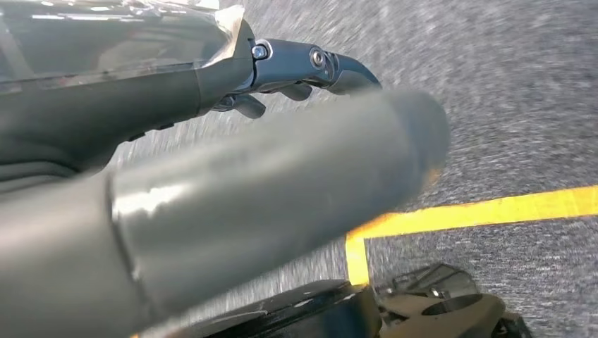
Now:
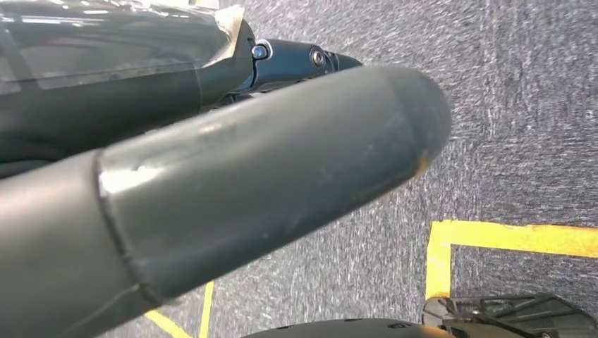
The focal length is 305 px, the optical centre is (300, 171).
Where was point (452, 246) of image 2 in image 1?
[365, 240]
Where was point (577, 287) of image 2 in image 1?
[455, 252]
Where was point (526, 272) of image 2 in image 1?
[421, 249]
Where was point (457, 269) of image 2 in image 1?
[371, 258]
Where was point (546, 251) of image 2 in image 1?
[432, 228]
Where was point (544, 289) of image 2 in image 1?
[435, 259]
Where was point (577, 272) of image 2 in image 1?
[454, 241]
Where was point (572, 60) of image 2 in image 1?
[425, 79]
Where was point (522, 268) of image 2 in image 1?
[418, 247]
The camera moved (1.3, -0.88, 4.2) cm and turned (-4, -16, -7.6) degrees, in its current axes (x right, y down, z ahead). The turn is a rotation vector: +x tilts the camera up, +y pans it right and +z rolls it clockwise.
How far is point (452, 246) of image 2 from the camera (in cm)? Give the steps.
Same point in image 1: (365, 240)
Lens distortion: small
Without the rotation = (365, 240) rotated by (4, 16, 7.6) degrees = (451, 238)
Disparity in y = 238 - 246 = -8 px, too small to triangulate
Estimated depth ≈ 66.1 cm
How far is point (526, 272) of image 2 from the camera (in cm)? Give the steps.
Same point in image 1: (421, 249)
Lens distortion: small
Without the rotation = (421, 249) rotated by (4, 16, 7.6) degrees = (519, 261)
Disparity in y = 261 - 272 = -11 px
Pixels from centre = 261 - 171 = 90 px
Depth = (focal length * move down - pixels from centre * move ahead) / disparity = (305 * (-0.88) - 90 * 4.2) / (-11) = (-268.4 - 378) / (-11) = -646.4 / (-11) = 58.8 cm
